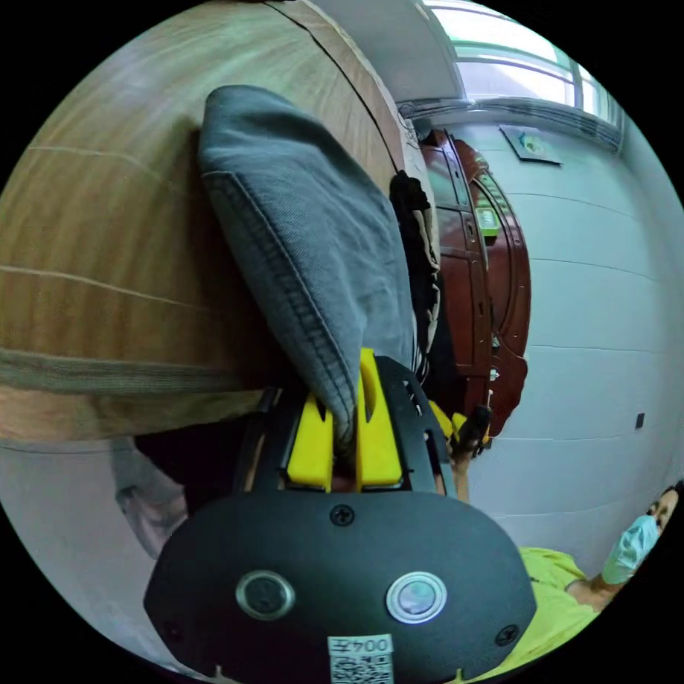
Q: What's the straight distance from the spot at (450,350) over to the spot at (473,248)? Use mm.
A: Measured point to point, the spot at (450,350) and the spot at (473,248) are 660 mm apart.
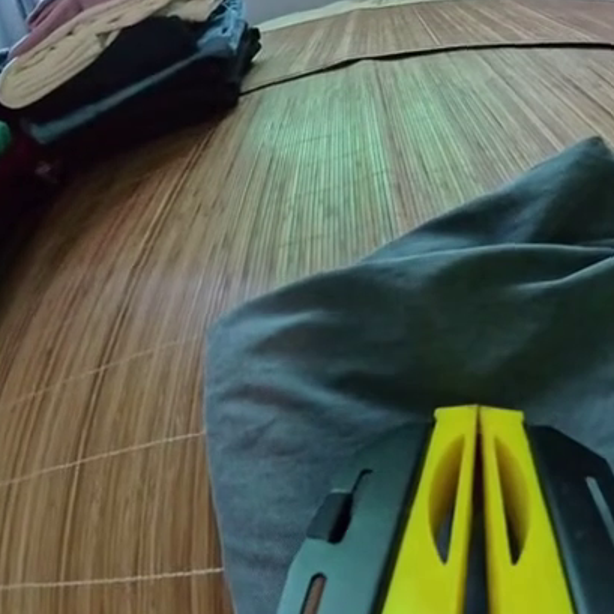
Q: What's the straight distance from the spot at (311,502) over to the spot at (183,565)? Use mm.
A: Measured point to point, the spot at (311,502) and the spot at (183,565) are 79 mm apart.
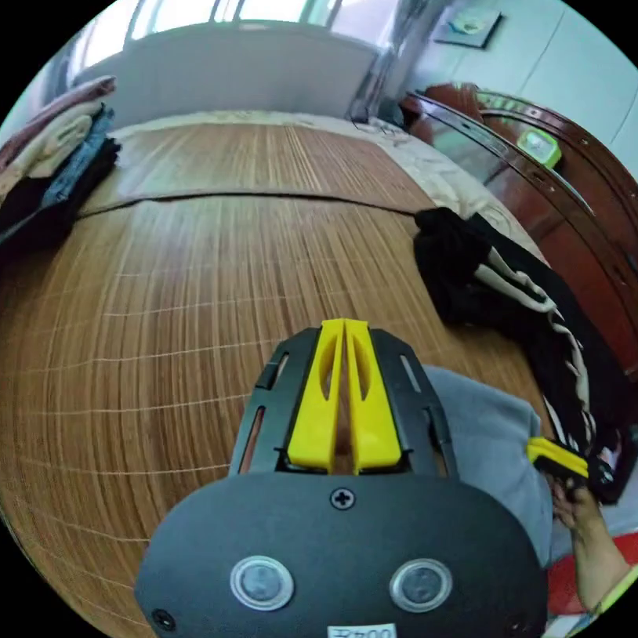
Q: What's the straight distance from the spot at (208,343) over to the spot at (175,291)? Use mm.
A: Measured point to point, the spot at (208,343) and the spot at (175,291) are 89 mm apart.
